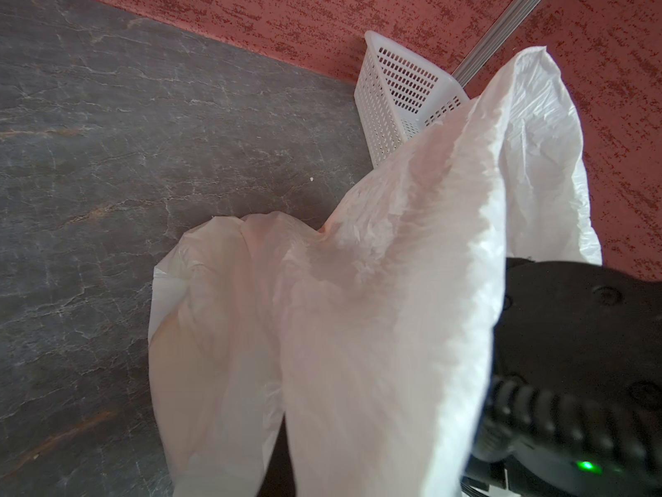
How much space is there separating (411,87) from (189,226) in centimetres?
58.7

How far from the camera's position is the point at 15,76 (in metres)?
0.27

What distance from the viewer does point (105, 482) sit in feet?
0.58

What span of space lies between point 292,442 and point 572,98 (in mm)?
793

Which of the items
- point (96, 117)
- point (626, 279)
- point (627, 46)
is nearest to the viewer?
point (626, 279)

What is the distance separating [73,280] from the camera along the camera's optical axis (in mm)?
217

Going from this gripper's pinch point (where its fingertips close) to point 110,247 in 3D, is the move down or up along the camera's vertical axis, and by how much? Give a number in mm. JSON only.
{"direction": "up", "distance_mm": 50}

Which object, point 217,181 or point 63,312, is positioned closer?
point 63,312

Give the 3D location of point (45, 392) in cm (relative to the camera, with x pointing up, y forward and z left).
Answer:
(-9.7, 18.1, 20.5)

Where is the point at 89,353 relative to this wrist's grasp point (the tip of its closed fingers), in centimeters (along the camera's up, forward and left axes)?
(-2.8, 10.8, 18.2)

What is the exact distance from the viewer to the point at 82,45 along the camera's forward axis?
32.6 centimetres

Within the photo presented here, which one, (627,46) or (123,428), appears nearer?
(123,428)

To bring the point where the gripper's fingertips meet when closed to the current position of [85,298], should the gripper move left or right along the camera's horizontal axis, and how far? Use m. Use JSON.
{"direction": "left", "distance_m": 0.199}

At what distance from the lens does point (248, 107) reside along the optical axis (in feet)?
1.42

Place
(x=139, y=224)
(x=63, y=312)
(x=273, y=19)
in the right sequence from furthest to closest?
(x=273, y=19) → (x=139, y=224) → (x=63, y=312)

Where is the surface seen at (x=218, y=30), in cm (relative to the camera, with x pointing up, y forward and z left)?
(37.1, 48.5, 20.6)

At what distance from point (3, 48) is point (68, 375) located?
13.81 inches

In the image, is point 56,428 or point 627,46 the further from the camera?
point 627,46

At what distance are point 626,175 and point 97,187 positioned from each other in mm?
816

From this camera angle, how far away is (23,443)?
0.544 feet

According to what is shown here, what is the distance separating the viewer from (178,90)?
0.37 meters

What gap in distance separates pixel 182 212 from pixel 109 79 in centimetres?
20.0

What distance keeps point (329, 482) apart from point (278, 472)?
0.037ft

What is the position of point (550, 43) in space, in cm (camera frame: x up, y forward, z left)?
(40.2, 62.8, -45.5)

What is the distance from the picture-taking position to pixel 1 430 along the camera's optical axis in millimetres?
163

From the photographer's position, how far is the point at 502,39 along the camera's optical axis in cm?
69.3

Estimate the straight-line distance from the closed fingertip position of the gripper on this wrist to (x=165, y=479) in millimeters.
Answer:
187
